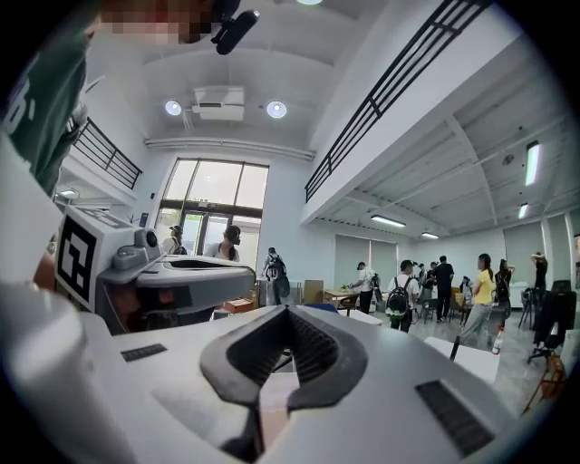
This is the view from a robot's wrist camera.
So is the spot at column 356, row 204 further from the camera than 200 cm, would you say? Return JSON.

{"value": true}

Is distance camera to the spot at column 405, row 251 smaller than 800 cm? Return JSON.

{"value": true}

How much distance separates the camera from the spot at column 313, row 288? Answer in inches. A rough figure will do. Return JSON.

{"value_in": 147}

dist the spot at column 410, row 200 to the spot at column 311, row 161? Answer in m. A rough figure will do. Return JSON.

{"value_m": 3.30}

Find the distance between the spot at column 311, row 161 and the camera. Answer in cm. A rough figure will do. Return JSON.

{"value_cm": 433}

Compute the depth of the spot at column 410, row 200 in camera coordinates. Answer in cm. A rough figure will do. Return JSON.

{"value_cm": 230}

